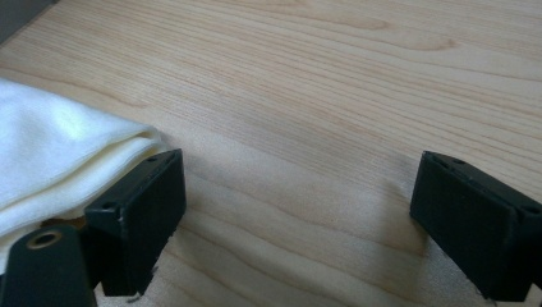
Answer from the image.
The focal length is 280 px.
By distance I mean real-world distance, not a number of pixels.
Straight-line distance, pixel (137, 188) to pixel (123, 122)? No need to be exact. They're about 2 inches apart.
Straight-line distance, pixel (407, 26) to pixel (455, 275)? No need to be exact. They're about 5 inches apart.
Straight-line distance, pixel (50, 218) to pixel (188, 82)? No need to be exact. They're about 3 inches apart.
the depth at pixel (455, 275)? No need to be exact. 4 inches from the camera.
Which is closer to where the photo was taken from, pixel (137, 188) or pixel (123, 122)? Closer: pixel (137, 188)
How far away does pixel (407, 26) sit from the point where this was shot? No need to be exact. It's roughly 6 inches from the lens.
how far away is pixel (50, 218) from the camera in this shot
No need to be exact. Somewhere near 3 inches.
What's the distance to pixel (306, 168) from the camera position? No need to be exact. I'd say 4 inches.
